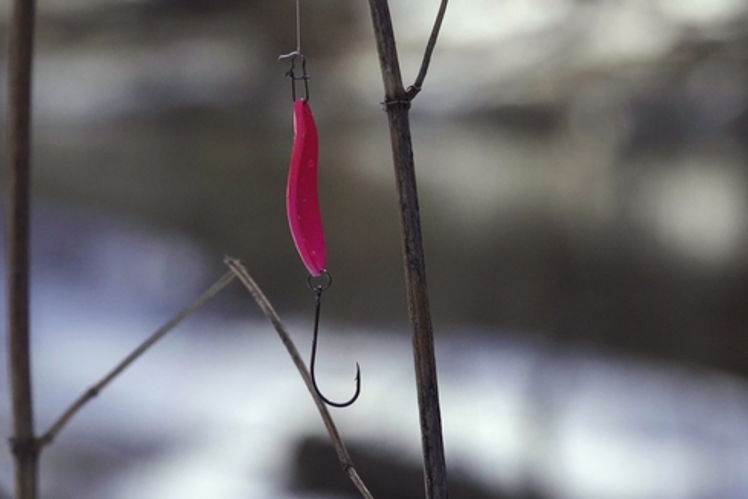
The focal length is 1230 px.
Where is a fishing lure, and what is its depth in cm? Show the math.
Location: (308, 208)
Edge pixels: (299, 25), (329, 404)
Apparent size = √((329 - 299)² + (404 - 25)²) = 380 px
True size ≈ 7.9 cm
Distance from the camera = focal length · true size / apparent size = 1230 · 7.9 / 380 = 25.6 cm
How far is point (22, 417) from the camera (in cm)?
31.8
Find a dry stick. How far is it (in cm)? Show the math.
Location: (133, 357)
Edge pixels: (39, 441), (233, 273)
Apparent size = √((233 - 39)² + (441 - 273)²) = 257 px
True size ≈ 6.7 cm
Distance from the camera = focal length · true size / apparent size = 1230 · 6.7 / 257 = 32.1 cm
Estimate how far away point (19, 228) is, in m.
0.315
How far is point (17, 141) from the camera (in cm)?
31.2
